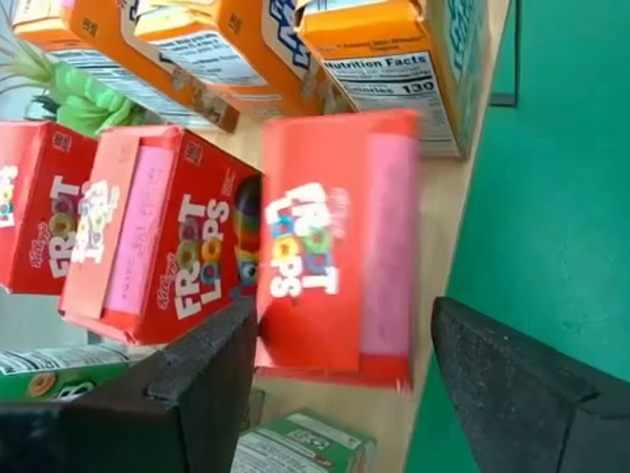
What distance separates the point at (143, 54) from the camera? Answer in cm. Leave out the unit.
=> 20.8
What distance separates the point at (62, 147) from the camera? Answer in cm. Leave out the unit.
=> 17.8
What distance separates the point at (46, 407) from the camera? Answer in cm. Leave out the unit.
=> 3.5
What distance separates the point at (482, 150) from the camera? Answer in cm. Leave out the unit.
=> 36.0
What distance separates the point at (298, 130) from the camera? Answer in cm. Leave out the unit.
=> 11.9
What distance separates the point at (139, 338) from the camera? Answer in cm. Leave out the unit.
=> 13.4
